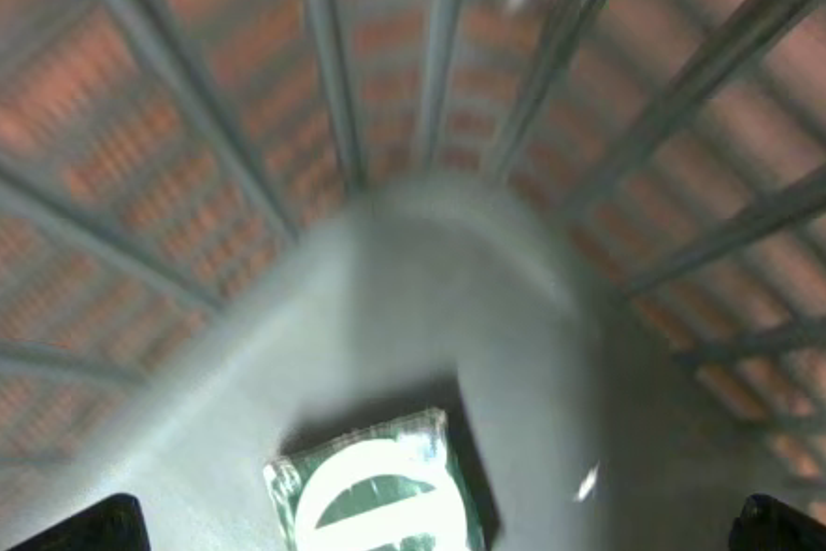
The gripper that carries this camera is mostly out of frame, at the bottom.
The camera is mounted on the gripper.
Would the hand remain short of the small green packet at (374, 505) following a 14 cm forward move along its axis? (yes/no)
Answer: no
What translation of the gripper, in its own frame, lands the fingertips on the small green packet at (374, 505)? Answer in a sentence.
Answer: Go 2.0 cm left, 7.6 cm down and 8.6 cm forward.
